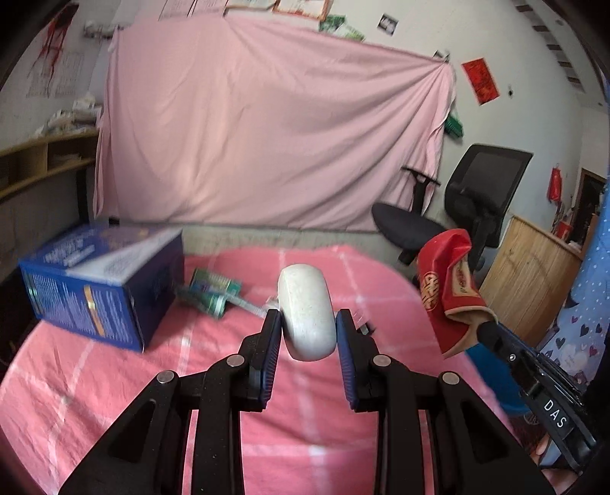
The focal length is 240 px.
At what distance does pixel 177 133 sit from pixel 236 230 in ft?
1.980

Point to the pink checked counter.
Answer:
[114, 400]

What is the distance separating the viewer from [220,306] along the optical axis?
22.8 centimetres

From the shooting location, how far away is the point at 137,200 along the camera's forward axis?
95.0 cm

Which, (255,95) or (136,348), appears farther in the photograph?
(255,95)

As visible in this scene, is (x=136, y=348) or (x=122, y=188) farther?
(x=122, y=188)

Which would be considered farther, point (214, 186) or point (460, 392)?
point (214, 186)

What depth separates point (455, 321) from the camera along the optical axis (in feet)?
0.423

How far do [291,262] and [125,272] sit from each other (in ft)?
0.774

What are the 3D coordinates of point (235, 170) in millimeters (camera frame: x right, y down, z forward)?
(-330, -410, 1017)

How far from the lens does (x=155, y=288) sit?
0.618ft

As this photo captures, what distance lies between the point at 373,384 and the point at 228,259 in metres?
0.299

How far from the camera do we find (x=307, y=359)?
108mm

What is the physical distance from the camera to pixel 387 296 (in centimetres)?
32.4

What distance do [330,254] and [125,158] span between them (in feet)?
3.735

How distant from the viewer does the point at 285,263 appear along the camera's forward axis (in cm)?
34.3

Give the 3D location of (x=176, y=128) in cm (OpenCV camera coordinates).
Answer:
(-61.1, -60.8, 85.8)

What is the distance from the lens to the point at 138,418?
42 mm
